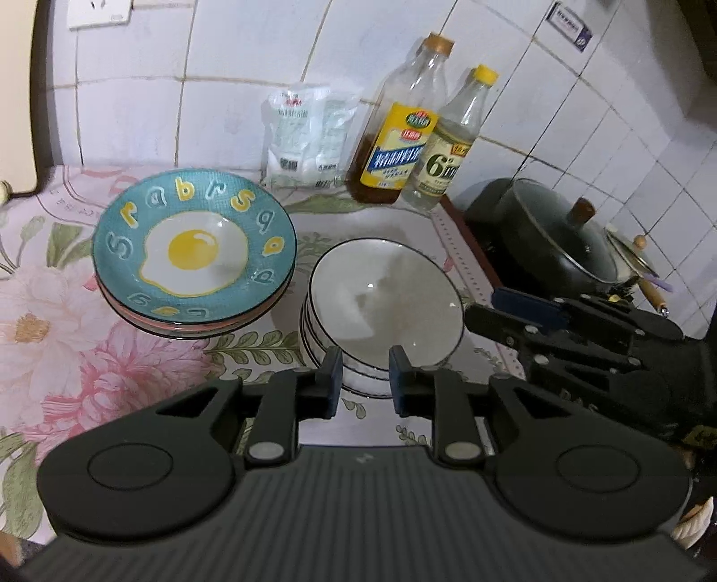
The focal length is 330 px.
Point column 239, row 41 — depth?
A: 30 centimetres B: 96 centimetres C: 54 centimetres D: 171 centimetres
A
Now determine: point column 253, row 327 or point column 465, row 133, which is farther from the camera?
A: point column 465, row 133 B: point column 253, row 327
A
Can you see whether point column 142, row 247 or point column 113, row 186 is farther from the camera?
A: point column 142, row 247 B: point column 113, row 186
B
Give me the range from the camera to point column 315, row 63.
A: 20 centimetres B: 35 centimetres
B
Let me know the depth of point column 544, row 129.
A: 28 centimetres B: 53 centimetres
B
